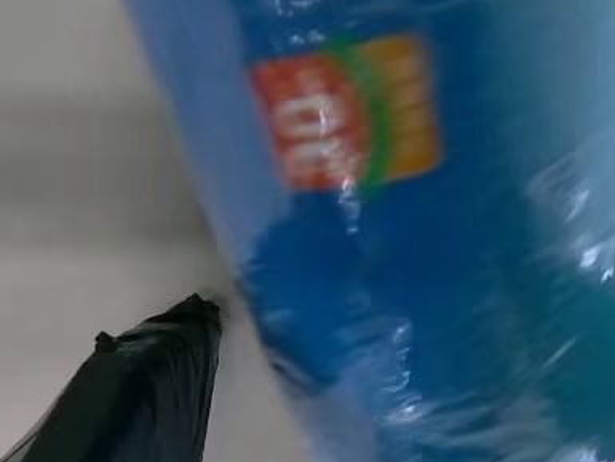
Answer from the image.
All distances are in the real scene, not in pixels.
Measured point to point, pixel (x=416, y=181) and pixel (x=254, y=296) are 2.7 centimeters apart.
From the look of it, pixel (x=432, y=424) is 6.8 centimeters from the camera.
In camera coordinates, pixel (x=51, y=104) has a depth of 8.6 centimeters.
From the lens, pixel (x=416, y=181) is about 5.8 centimeters away.
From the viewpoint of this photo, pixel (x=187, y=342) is 8.4 centimeters away.
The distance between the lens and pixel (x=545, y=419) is 6.9 centimeters.
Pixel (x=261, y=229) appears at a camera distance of 6.7 centimeters.
